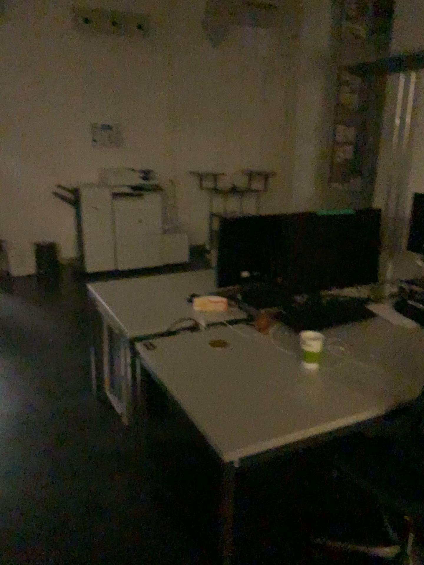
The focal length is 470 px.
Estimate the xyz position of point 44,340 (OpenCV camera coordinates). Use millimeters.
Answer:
(-1305, 498, 3713)

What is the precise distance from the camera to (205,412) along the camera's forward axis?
1.48 m

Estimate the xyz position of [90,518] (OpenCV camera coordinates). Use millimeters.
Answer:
(-506, 1018, 1994)

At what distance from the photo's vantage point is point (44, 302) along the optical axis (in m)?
4.75

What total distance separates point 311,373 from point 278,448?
428 millimetres

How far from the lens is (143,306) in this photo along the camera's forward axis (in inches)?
95.4

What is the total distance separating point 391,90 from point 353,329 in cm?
236

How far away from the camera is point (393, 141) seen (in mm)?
3627

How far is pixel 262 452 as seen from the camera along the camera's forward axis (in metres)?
1.45

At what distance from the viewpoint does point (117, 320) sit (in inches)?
93.3

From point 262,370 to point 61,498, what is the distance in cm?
112

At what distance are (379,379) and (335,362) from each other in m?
0.18

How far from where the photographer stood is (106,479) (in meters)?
2.22

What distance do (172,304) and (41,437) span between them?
3.30ft

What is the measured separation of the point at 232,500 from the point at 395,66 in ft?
7.05

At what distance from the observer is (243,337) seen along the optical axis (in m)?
2.03

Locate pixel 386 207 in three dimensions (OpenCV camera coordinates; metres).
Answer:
(1.35, -0.53, 3.66)

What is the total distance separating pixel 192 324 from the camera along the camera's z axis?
2174 millimetres
